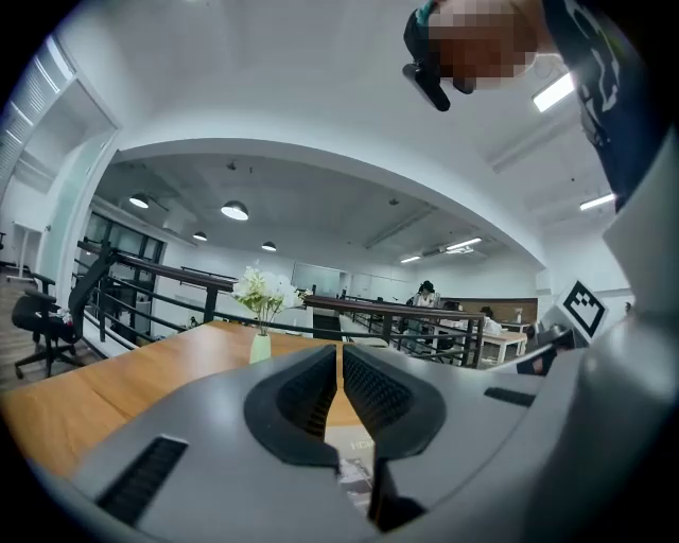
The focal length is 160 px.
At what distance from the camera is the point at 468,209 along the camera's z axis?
1.457 m

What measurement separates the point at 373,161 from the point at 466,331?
212.5cm

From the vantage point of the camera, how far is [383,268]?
5105mm

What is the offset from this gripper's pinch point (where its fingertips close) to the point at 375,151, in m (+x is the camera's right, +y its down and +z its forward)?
(0.331, -1.147, 1.145)

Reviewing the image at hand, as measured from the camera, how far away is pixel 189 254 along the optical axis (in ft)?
14.284

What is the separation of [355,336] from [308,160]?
4.832ft

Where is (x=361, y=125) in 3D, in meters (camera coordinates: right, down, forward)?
(0.236, -1.470, 1.294)

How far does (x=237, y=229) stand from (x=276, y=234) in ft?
4.342

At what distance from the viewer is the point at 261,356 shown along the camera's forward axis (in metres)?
0.367

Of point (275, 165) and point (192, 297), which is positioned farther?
point (192, 297)

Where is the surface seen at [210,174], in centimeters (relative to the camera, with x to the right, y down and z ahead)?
(-275.7, -207.5, 261.9)

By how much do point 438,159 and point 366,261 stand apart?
12.202 feet

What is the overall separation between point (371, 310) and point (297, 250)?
4.150 m

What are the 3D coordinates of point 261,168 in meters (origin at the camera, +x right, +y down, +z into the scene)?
(-1.491, -1.993, 2.647)

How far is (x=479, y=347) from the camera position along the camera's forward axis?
1338 millimetres

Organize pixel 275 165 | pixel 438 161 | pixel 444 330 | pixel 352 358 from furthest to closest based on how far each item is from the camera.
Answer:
pixel 275 165 → pixel 444 330 → pixel 438 161 → pixel 352 358

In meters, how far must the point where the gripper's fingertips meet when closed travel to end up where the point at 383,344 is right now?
0.769

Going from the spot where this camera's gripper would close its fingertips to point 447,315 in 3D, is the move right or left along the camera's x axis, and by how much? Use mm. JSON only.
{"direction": "right", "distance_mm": 953}

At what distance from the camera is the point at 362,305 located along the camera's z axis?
1059 mm

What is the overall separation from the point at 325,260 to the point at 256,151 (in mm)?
3904

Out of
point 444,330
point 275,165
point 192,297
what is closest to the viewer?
point 444,330

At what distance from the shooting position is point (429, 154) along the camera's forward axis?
4.817ft

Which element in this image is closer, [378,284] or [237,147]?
[237,147]

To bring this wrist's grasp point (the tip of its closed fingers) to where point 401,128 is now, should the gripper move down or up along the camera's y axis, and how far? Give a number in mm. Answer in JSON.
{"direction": "up", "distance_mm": 1709}

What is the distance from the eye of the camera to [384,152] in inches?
50.53

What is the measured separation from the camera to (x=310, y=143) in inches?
43.66

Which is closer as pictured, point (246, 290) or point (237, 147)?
point (246, 290)
